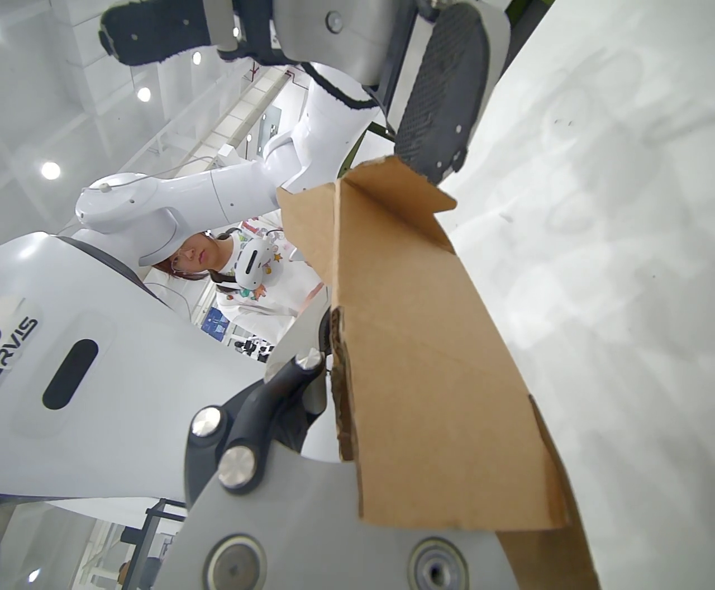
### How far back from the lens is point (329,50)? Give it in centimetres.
11.7

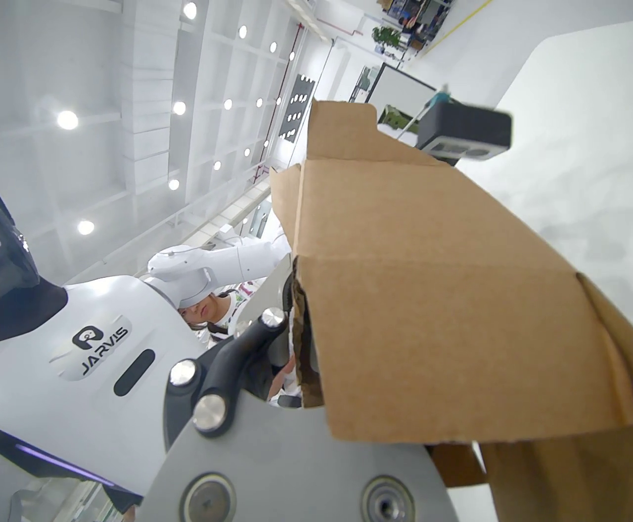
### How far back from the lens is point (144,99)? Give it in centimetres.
369.6

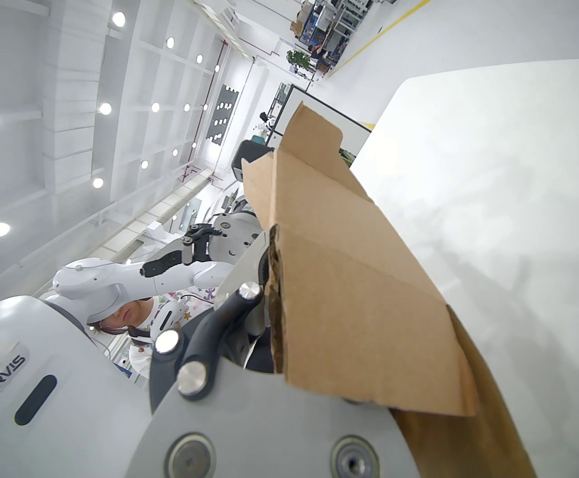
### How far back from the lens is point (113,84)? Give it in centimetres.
377.0

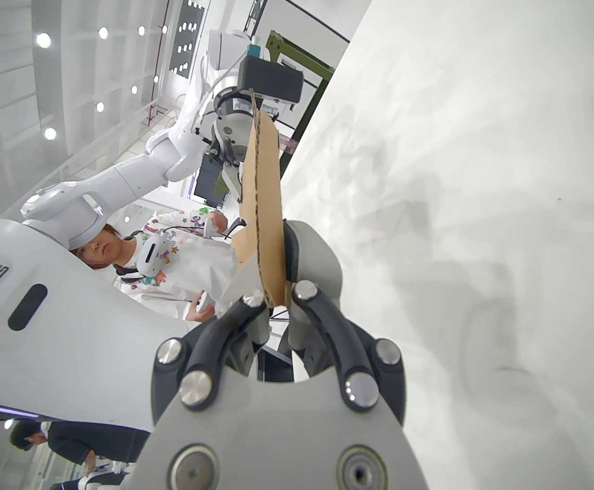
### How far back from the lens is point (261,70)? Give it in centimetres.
22.0

